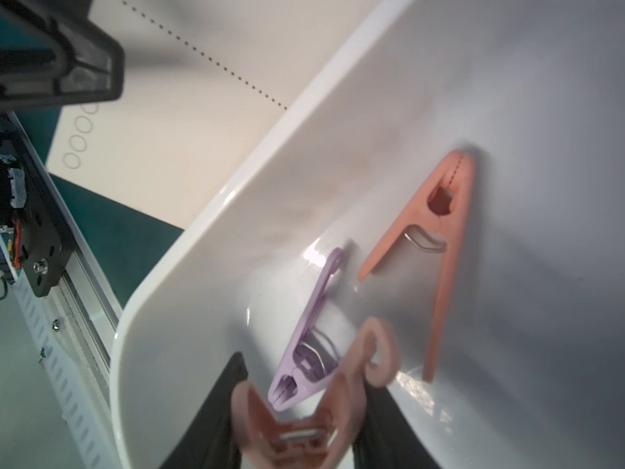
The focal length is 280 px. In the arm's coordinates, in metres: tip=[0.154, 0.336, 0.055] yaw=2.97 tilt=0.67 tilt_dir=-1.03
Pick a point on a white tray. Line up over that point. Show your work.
White tray: pixel (536, 73)
Where the gripper would land: (292, 371)
Gap right in the image: about 0.075 m
Gap up in the image: about 0.095 m
Image right, in the arm's axes = (cos(yaw), sin(yaw)) = (cos(2.97), sin(2.97)) = (-0.985, 0.171)
Image up, in the arm's axes = (-sin(yaw), cos(yaw)) = (-0.171, -0.985)
Move = gap right * image right + gap up * image up = 0.075 * (-0.985, 0.171) + 0.095 * (-0.171, -0.985) = (-0.090, -0.081) m
New position = tip + move = (0.154, 0.336) + (-0.090, -0.081) = (0.064, 0.255) m
Distance to move = sqrt((-0.090)^2 + (-0.081)^2) = 0.121 m
Lined up to begin with (within 0.02 m)? 0.121 >= 0.02, so no
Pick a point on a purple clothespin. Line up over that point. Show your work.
Purple clothespin: pixel (305, 370)
Where the gripper would land: (292, 371)
Gap right in the image: about -0.011 m (measured parallel to the ground, though from here the point appears right of the landing spot)
Gap up in the image: about -0.019 m
Image right, in the arm's axes = (cos(yaw), sin(yaw)) = (cos(2.97), sin(2.97)) = (-0.985, 0.171)
Image up, in the arm's axes = (-sin(yaw), cos(yaw)) = (-0.171, -0.985)
Move = gap right * image right + gap up * image up = -0.011 * (-0.985, 0.171) + (-0.019) * (-0.171, -0.985) = (0.014, 0.017) m
New position = tip + move = (0.154, 0.336) + (0.014, 0.017) = (0.168, 0.353) m
Distance to move = sqrt(0.014^2 + 0.017^2) = 0.022 m
Lined up to begin with (within 0.02 m)? 0.022 >= 0.02, so no
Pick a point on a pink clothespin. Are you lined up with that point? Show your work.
Pink clothespin: pixel (302, 448)
Where the gripper would land: (292, 371)
Gap right in the image: about 0.009 m
Gap up in the image: about -0.014 m
Image right, in the arm's axes = (cos(yaw), sin(yaw)) = (cos(2.97), sin(2.97)) = (-0.985, 0.171)
Image up, in the arm's axes = (-sin(yaw), cos(yaw)) = (-0.171, -0.985)
Move = gap right * image right + gap up * image up = 0.009 * (-0.985, 0.171) + (-0.014) * (-0.171, -0.985) = (-0.006, 0.015) m
New position = tip + move = (0.154, 0.336) + (-0.006, 0.015) = (0.148, 0.351) m
Distance to move = sqrt((-0.006)^2 + 0.015^2) = 0.016 m
Lined up (within 0.02 m)? 0.016 < 0.02, so yes
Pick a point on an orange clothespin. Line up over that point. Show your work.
Orange clothespin: pixel (436, 210)
Where the gripper would land: (292, 371)
Gap right in the image: about 0.044 m
Gap up in the image: about 0.052 m
Image right, in the arm's axes = (cos(yaw), sin(yaw)) = (cos(2.97), sin(2.97)) = (-0.985, 0.171)
Image up, in the arm's axes = (-sin(yaw), cos(yaw)) = (-0.171, -0.985)
Move = gap right * image right + gap up * image up = 0.044 * (-0.985, 0.171) + 0.052 * (-0.171, -0.985) = (-0.052, -0.044) m
New position = tip + move = (0.154, 0.336) + (-0.052, -0.044) = (0.102, 0.292) m
Distance to move = sqrt((-0.052)^2 + (-0.044)^2) = 0.068 m
Lined up to begin with (within 0.02 m)? 0.068 >= 0.02, so no
